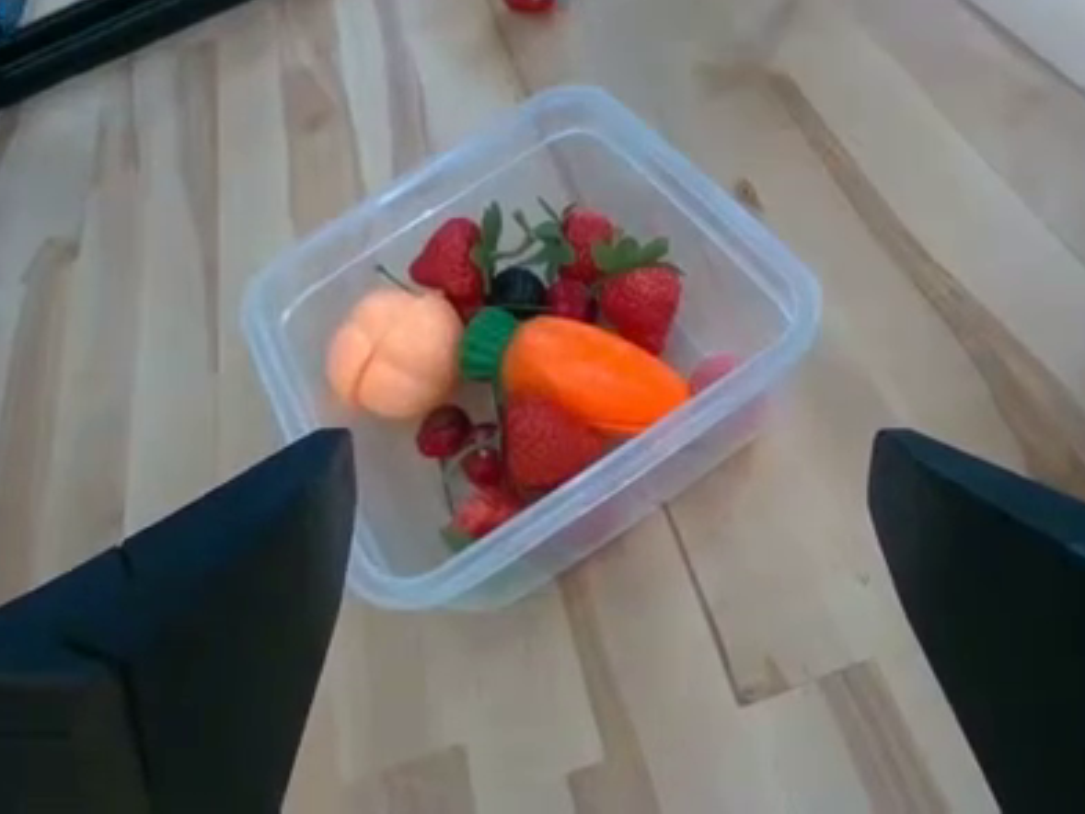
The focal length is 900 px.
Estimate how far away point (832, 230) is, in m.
0.37
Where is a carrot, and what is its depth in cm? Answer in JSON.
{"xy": [561, 360], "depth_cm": 32.2}
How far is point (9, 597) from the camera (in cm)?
37.7
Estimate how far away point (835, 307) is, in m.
0.35
